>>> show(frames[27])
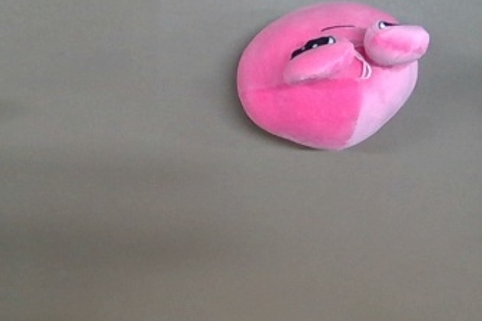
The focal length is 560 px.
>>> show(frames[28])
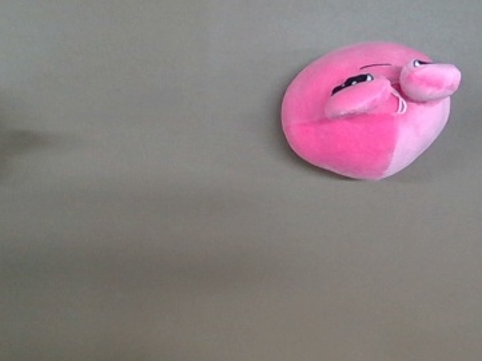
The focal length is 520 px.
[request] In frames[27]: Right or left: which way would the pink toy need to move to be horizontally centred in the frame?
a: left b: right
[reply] a
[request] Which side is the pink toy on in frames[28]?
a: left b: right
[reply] b
